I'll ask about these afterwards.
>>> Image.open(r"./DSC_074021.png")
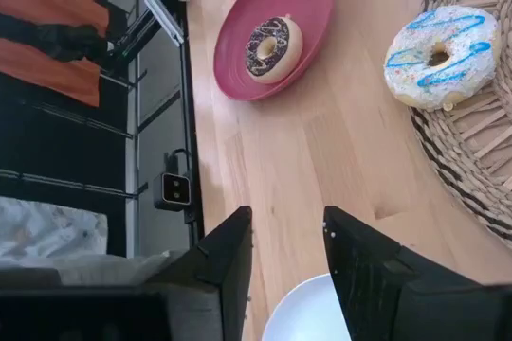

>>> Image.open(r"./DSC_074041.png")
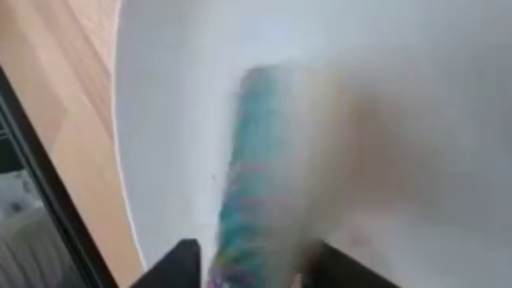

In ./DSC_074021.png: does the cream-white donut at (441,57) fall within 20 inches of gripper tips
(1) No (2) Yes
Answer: (2)
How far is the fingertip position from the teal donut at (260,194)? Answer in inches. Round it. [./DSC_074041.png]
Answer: 1 inch
